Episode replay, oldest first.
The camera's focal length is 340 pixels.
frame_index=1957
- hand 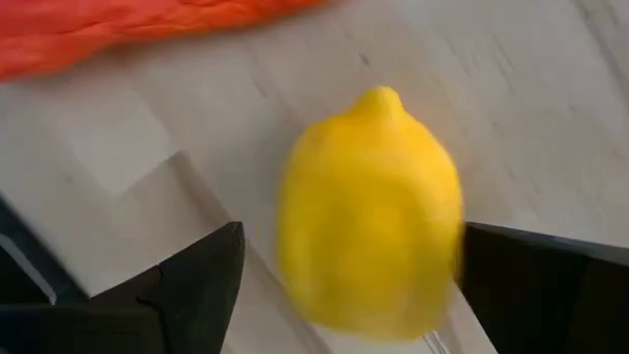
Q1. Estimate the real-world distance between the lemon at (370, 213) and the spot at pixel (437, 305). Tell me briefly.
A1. Approximately 35 millimeters.

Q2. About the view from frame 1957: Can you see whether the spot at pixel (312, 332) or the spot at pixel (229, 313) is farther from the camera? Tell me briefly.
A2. Probably the spot at pixel (312, 332).

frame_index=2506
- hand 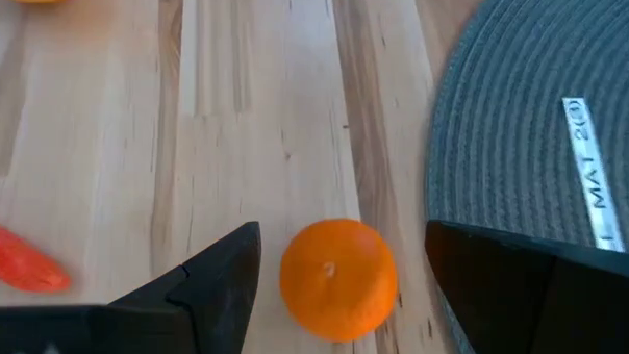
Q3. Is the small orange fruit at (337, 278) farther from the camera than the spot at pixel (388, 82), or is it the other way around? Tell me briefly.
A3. Farther: the spot at pixel (388, 82)

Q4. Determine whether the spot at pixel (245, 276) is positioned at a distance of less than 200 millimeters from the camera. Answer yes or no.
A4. Yes.

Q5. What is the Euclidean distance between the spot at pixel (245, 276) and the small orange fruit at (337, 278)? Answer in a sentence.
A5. I get 38 millimeters.

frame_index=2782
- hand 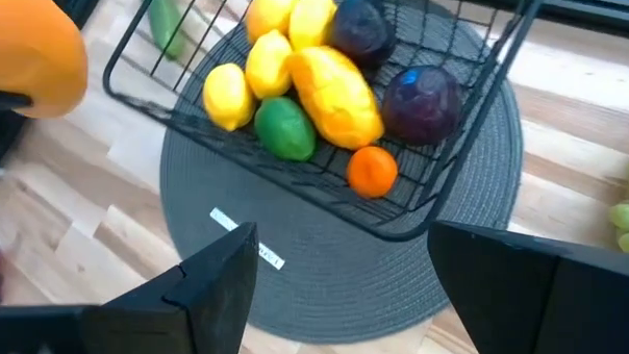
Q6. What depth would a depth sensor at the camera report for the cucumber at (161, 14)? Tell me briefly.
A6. About 417 millimeters.

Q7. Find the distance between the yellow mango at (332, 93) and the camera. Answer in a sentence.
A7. That's 292 millimeters.

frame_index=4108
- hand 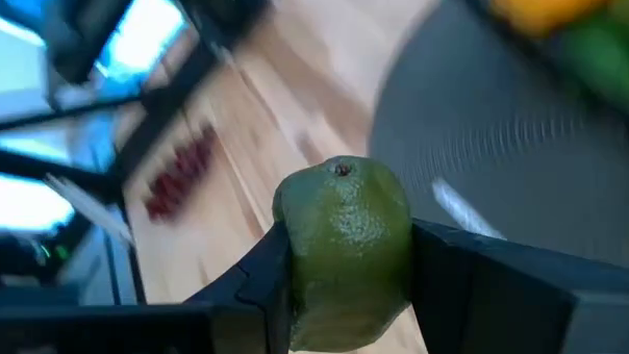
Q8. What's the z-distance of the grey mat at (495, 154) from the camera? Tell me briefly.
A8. Looks like 257 millimeters.

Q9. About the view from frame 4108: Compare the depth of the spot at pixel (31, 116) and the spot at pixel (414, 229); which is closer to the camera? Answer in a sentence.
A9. Pretty sure it's the spot at pixel (414, 229).

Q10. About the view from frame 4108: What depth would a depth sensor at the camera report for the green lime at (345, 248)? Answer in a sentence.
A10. It's about 87 millimeters away.

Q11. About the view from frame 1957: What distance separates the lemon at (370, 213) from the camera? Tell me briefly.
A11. 94 millimeters or so.

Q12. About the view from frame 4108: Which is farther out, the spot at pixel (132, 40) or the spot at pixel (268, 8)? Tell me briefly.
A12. The spot at pixel (132, 40), by depth.

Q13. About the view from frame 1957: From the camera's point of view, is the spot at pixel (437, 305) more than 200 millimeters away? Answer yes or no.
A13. No.

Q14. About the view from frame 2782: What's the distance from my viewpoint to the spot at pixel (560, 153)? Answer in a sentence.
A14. It's roughly 283 millimeters from the lens.

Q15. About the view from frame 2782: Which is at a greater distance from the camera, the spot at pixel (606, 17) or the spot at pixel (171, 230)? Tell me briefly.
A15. Farther: the spot at pixel (171, 230)

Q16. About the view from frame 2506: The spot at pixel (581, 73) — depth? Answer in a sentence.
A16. I'd say 160 millimeters.

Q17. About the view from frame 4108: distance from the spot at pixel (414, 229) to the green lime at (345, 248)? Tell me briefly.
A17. 23 millimeters

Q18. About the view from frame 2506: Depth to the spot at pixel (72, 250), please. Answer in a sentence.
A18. The camera is 161 millimeters from the spot at pixel (72, 250).

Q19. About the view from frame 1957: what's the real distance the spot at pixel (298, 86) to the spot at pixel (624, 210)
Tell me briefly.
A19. About 104 millimeters apart.

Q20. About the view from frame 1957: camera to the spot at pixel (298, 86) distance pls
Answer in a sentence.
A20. Its depth is about 107 millimeters.

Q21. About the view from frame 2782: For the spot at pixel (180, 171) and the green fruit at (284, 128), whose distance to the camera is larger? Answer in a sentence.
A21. The spot at pixel (180, 171) is further.

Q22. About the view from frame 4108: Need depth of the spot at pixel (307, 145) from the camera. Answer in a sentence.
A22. The spot at pixel (307, 145) sits about 371 millimeters away.

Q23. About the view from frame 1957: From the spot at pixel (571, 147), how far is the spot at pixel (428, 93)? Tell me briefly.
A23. Approximately 43 millimeters.

